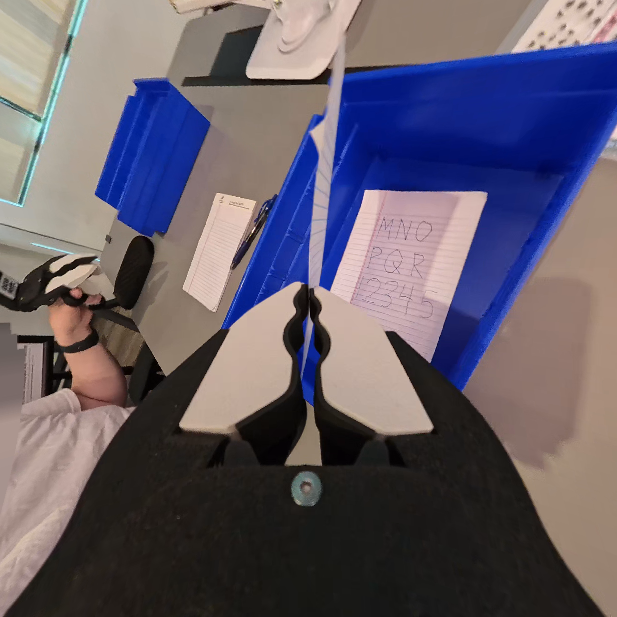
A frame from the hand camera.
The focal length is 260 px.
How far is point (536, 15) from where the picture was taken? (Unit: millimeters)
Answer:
244 mm
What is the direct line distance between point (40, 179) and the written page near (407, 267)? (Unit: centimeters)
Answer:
314.9 cm
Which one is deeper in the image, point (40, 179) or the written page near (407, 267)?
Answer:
Point (40, 179)
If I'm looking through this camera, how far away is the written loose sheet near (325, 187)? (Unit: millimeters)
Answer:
110 mm
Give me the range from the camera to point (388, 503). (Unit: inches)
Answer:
1.8 in
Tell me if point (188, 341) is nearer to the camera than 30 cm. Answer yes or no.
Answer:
No
